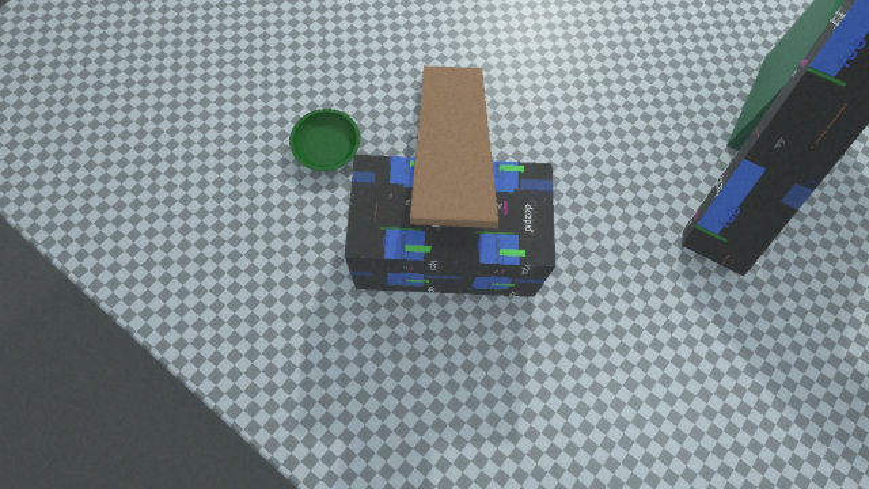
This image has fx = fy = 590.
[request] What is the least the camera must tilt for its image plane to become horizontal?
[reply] 20°
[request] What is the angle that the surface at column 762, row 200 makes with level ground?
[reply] 52°
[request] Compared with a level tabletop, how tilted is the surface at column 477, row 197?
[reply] 31°
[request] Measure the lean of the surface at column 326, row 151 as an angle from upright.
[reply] 90°
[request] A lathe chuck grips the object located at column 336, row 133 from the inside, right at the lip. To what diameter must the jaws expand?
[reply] 5 cm
